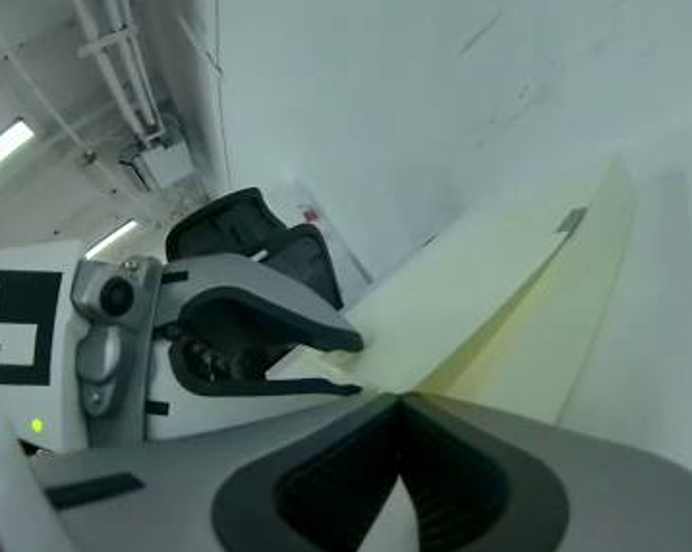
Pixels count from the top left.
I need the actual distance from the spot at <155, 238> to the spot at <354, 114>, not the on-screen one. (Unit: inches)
197.2 inches
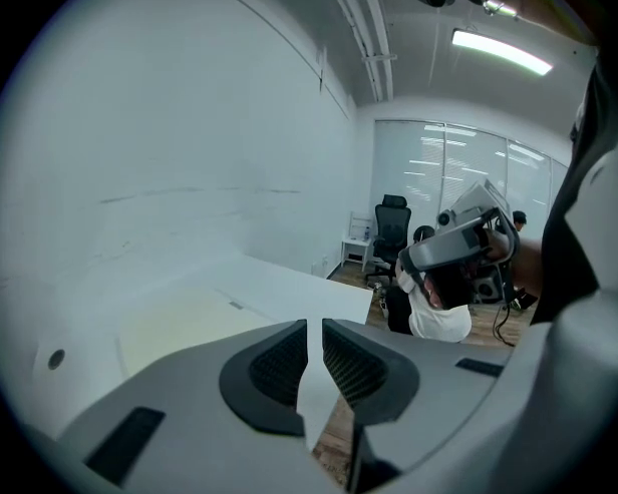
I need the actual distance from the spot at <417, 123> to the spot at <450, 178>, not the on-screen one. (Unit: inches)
39.2 inches
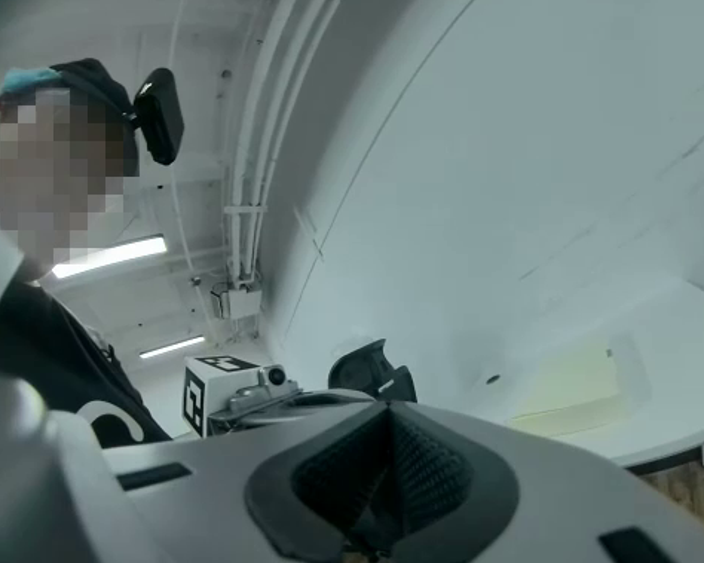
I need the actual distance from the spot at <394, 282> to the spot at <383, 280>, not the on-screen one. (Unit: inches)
3.6 inches
